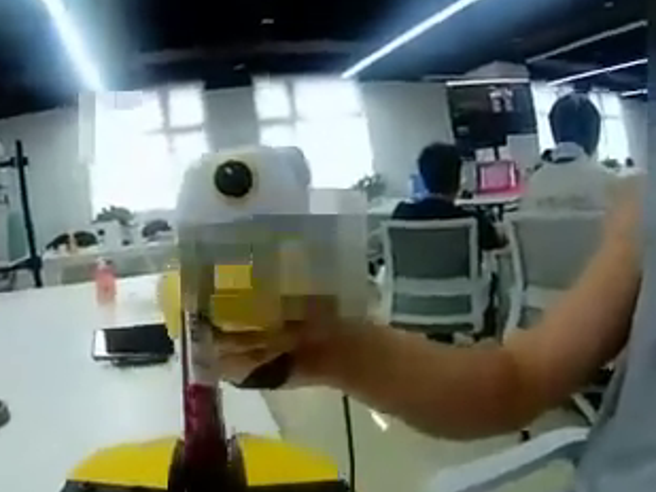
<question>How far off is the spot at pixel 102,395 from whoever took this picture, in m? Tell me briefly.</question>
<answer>It's roughly 0.67 m from the lens.</answer>
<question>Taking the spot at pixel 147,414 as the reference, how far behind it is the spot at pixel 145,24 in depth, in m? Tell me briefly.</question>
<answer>Just about 2.89 m.</answer>
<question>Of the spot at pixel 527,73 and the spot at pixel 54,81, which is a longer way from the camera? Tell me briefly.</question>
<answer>I'd go with the spot at pixel 527,73.</answer>
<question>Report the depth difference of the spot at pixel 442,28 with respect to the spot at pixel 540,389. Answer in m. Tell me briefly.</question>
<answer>I'd say 4.15 m.</answer>
